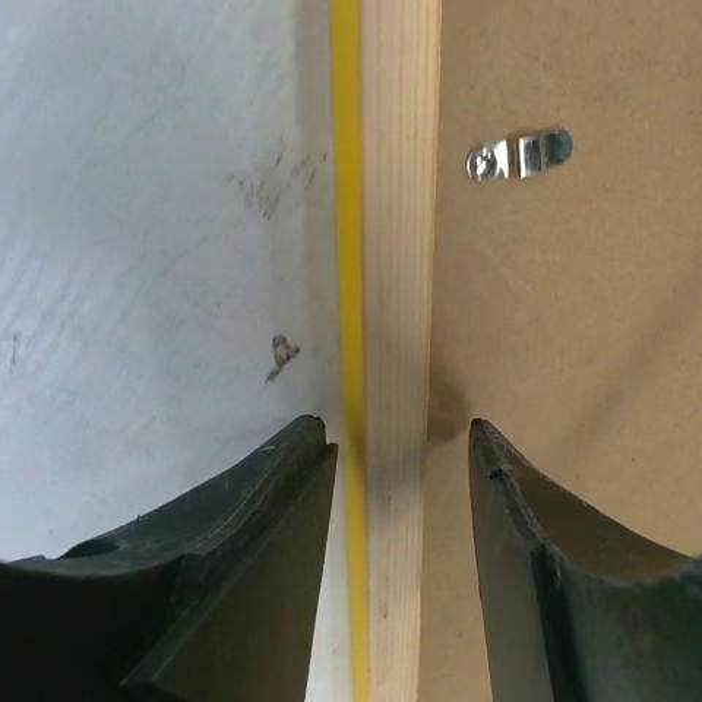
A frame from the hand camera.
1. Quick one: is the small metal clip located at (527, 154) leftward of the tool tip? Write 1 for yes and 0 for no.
0
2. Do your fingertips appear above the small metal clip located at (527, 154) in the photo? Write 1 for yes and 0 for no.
0
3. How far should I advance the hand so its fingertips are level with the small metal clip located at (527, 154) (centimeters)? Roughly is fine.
3
